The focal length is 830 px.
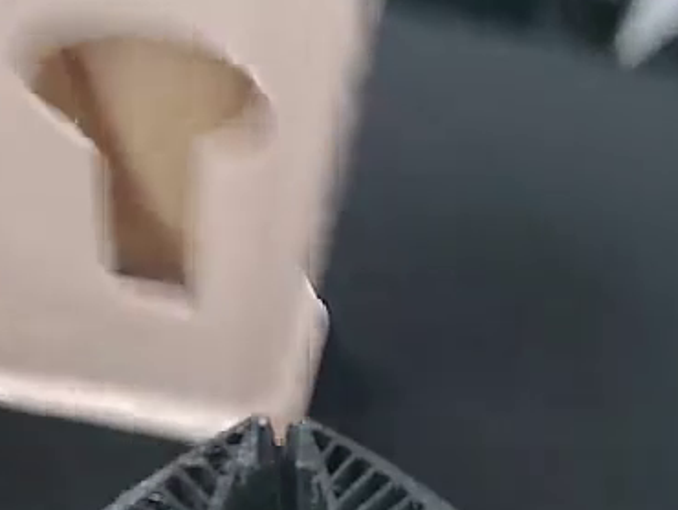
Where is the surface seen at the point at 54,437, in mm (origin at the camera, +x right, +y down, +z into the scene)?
(-77, 49, 223)

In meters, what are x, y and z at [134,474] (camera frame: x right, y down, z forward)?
(-0.054, 0.058, 0.217)

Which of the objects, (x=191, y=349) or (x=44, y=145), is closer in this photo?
(x=44, y=145)

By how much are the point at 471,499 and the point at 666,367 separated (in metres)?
0.08

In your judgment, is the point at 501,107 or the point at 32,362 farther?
the point at 501,107

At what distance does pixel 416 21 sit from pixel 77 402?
22.7 cm

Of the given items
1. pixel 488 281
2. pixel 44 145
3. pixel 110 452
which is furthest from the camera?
pixel 488 281

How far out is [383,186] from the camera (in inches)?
11.84

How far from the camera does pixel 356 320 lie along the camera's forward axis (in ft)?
0.85

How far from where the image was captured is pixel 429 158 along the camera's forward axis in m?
0.31

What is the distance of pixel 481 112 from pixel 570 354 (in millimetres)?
115

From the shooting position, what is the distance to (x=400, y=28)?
366 millimetres

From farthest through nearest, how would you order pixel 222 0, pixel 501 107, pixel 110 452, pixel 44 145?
1. pixel 501 107
2. pixel 110 452
3. pixel 44 145
4. pixel 222 0

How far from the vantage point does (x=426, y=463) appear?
0.749ft

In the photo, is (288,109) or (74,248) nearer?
(288,109)

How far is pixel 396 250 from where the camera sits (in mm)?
281

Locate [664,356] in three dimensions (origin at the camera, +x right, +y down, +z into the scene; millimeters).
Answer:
(101, 32, 260)

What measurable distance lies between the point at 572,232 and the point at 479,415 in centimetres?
8.5

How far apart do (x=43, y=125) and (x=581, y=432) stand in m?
0.17

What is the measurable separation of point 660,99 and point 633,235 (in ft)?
0.27

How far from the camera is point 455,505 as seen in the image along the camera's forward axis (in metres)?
0.22

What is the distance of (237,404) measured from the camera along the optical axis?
0.772 feet

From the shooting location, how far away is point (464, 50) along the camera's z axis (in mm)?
357
